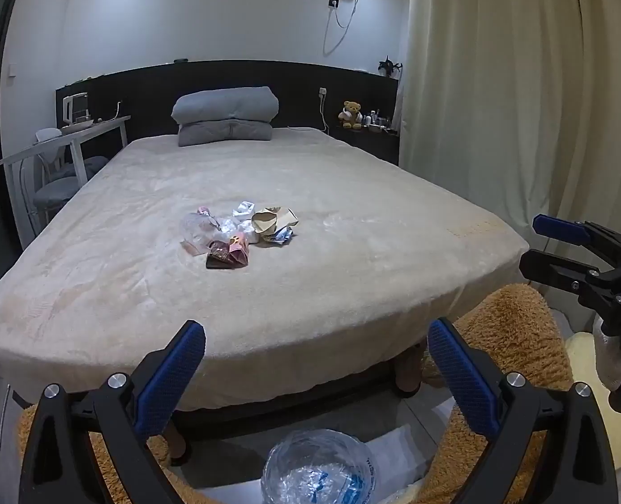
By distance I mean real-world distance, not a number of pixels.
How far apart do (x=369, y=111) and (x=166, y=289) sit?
2.44 meters

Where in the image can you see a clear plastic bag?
(318, 476)

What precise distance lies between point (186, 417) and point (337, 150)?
138.5 centimetres

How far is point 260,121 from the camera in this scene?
1634mm

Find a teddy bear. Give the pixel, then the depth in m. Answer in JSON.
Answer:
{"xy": [351, 115], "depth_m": 2.150}

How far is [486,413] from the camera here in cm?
6.4

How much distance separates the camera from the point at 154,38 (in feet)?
4.49

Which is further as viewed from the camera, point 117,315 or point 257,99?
point 257,99

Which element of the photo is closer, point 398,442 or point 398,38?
point 398,442

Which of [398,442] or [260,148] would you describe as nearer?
[398,442]

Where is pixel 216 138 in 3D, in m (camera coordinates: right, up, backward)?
(-0.582, 0.696, -1.543)

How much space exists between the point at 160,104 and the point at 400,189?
1843 mm

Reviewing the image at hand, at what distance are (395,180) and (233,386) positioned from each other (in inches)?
35.91

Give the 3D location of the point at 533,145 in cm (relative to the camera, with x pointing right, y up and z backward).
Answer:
(109.9, 52.5, -95.7)

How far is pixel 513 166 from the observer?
3.648 feet

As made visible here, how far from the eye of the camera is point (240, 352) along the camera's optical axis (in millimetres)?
379

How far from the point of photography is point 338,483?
51.1 cm

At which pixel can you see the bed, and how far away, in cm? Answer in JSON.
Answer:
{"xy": [362, 288], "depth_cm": 48.3}

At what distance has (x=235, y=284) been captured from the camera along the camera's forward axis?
44.8 centimetres

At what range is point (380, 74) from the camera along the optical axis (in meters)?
2.17
